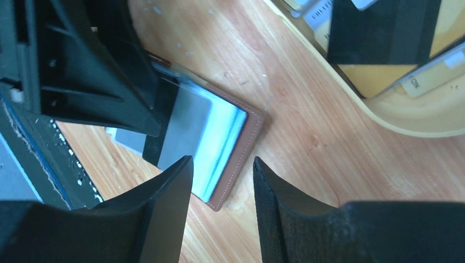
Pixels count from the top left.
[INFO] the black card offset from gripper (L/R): Right 9 cm
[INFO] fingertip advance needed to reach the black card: 5 cm
